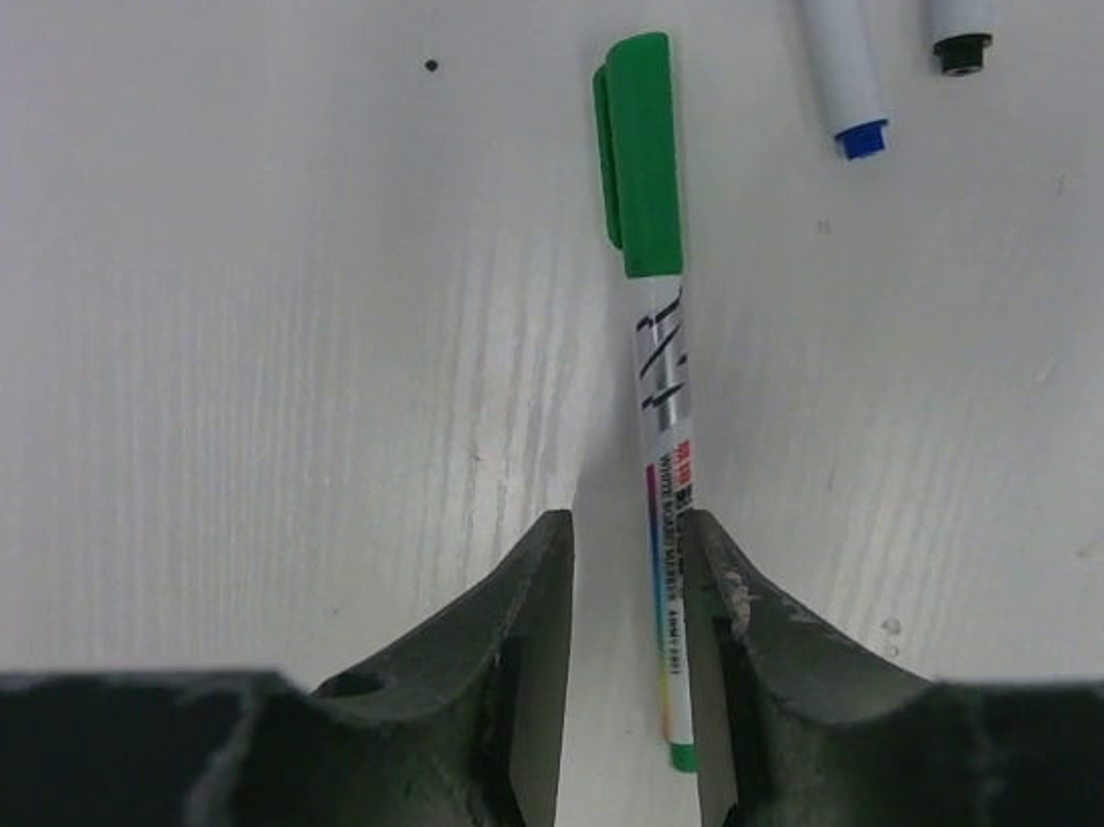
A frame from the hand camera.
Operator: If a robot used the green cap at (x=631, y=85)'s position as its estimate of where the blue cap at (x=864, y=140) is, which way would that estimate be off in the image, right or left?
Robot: left
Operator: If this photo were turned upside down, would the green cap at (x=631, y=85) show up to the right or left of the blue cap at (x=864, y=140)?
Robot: right
